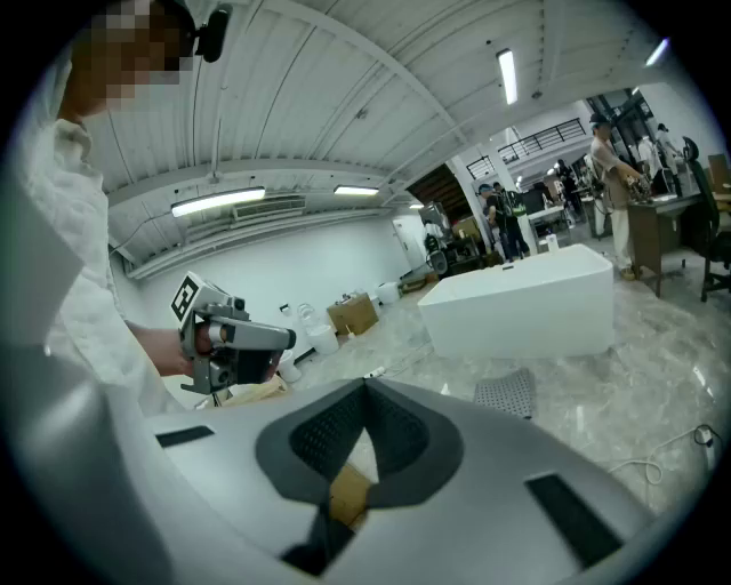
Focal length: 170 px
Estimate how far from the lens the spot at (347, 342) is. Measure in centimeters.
Approximately 291.0 cm.
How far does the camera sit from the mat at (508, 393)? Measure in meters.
About 0.760 m.
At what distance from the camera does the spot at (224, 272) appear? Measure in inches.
95.0 in from the camera.
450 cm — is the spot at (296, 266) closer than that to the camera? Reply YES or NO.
YES.
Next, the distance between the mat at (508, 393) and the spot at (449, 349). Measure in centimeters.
Just about 66.1 cm.
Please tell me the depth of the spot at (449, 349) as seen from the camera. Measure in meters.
Somewhere near 1.405 m.
